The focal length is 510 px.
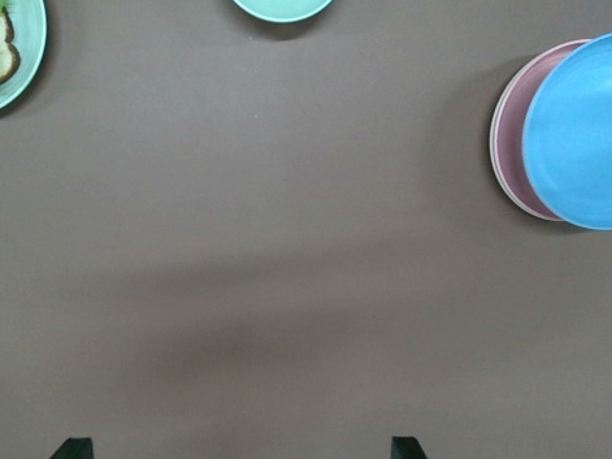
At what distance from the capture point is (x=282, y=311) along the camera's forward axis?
1.983 feet

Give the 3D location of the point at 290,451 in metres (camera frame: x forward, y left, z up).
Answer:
(0.635, 0.020, -0.288)

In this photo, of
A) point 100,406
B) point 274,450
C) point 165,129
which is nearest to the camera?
point 165,129

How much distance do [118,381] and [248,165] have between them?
30.5 cm

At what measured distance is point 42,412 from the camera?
586 mm

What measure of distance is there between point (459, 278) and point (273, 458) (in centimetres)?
32.9

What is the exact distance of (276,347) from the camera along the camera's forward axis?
61.1cm

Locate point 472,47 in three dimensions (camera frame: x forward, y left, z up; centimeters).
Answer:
(58.6, -18.5, 20.3)

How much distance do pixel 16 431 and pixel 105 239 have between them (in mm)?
270

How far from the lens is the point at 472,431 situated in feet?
2.178

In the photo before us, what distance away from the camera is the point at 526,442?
26.67 inches

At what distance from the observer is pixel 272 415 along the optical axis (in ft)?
2.047

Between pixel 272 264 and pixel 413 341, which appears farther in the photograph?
pixel 413 341

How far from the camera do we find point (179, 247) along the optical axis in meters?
0.577

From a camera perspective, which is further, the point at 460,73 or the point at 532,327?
the point at 532,327

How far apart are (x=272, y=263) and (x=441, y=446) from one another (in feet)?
1.108

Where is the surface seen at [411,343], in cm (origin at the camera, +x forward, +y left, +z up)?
(63.3, -13.1, -14.4)

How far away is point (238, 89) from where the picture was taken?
1.837 feet

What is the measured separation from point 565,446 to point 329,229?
0.449 m

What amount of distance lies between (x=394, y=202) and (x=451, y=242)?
3.46 inches

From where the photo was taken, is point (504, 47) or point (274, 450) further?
point (274, 450)

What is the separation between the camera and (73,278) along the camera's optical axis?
56.6cm

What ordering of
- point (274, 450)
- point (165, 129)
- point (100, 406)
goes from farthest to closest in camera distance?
point (274, 450) → point (100, 406) → point (165, 129)
